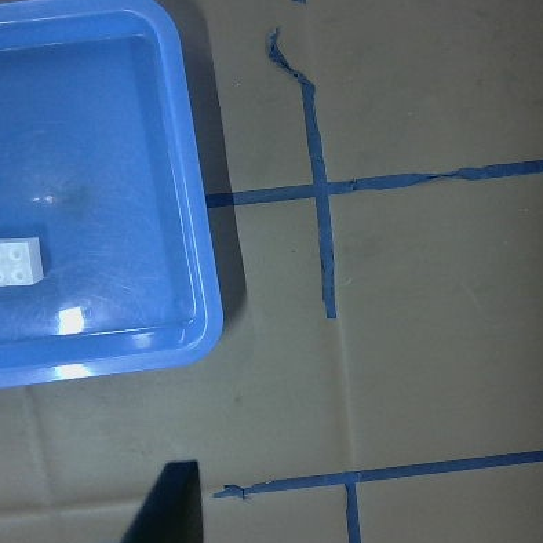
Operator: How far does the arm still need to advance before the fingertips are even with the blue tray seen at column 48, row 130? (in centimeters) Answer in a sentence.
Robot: For the fingertips to be even with the blue tray seen at column 48, row 130, the arm must advance 31.6 centimetres.
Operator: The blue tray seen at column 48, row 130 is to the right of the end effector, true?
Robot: No
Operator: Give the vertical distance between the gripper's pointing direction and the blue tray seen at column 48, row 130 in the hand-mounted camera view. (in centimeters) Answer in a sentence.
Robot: Viewed through the wrist-mounted camera, the blue tray seen at column 48, row 130 is displaced vertically from the gripper's boresight by 11.1 centimetres up.
